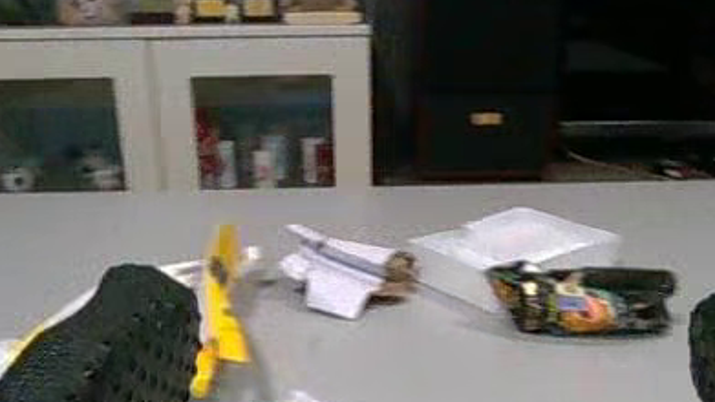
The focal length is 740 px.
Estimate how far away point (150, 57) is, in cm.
117.8
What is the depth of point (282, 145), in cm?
129.4
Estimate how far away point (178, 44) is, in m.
1.18
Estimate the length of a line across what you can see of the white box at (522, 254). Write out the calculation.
Actual span ≈ 15.4 cm
Opposite edges: (424, 285), (599, 230)
Apparent span = √((599 − 424)² + (285 − 230)²) = 183 px
